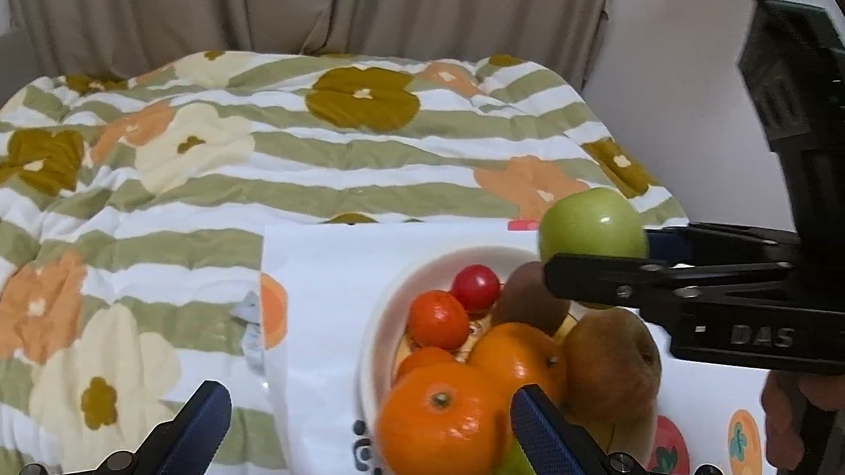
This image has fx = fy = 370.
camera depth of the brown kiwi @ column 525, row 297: 21.2 cm
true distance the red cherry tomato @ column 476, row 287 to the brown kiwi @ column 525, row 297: 3.2 cm
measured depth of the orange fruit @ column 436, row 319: 20.0 cm
